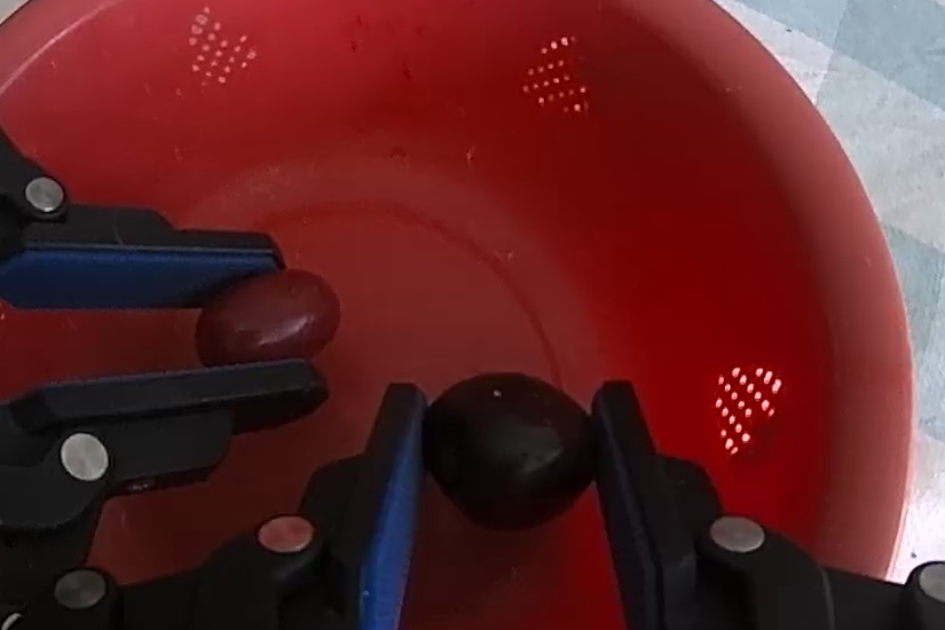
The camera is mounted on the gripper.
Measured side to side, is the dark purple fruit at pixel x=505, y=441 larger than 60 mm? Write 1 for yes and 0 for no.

0

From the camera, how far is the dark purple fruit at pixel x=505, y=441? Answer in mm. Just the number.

105

